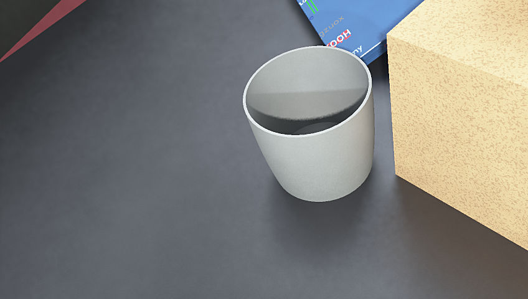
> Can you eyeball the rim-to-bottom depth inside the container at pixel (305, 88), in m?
0.058 meters
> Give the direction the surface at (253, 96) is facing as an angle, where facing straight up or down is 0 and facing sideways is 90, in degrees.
90 deg
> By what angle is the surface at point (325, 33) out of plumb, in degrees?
68 deg
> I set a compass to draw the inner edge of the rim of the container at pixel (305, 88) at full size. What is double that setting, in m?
0.065 meters
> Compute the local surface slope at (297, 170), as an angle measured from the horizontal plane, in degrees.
87 deg
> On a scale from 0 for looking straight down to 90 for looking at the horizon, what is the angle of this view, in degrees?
42 deg
